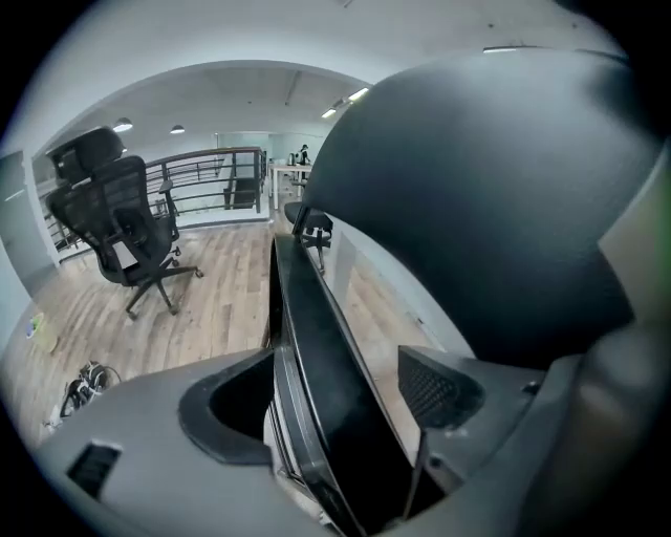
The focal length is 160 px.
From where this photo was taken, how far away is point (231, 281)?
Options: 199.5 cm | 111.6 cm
111.6 cm
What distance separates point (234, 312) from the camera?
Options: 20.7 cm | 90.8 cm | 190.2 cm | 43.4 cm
90.8 cm
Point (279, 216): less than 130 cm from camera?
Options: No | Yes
No
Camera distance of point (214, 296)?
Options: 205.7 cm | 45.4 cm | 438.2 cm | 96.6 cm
96.6 cm
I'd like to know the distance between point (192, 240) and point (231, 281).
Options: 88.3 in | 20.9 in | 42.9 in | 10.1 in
42.9 in
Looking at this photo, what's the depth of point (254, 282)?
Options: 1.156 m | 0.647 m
1.156 m
